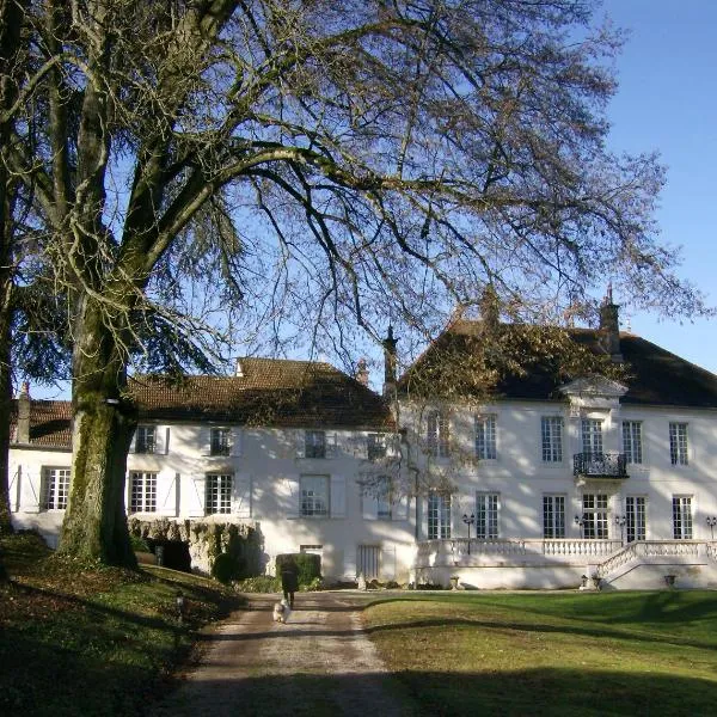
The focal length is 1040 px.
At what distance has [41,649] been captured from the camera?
10.7 meters

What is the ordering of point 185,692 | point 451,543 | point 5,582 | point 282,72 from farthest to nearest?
point 451,543
point 282,72
point 5,582
point 185,692

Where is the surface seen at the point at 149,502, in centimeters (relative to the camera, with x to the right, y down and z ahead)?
(-795, 549, 3947)

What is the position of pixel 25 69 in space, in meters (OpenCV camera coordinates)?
(-5.43, -4.70, 16.88)

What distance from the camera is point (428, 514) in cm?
4109

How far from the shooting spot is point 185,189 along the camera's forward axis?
1805 centimetres

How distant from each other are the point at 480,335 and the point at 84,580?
7.16 meters

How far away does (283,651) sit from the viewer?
1373 centimetres

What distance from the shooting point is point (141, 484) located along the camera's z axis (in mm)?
39500

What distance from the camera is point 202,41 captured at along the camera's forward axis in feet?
52.9

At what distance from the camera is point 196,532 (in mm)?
38125

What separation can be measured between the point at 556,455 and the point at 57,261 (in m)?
31.2

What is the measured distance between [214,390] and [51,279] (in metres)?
25.1

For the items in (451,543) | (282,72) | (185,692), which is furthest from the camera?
(451,543)

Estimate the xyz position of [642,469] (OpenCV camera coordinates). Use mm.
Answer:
(11934, 4648, 43531)

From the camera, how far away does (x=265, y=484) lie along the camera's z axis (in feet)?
131

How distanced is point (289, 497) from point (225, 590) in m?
14.5

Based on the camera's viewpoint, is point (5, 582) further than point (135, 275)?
No

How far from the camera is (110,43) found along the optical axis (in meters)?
15.2

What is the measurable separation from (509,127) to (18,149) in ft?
27.8

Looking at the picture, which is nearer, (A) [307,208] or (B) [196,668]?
(B) [196,668]

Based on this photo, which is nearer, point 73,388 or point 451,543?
point 73,388

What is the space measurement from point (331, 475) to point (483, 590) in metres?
7.47
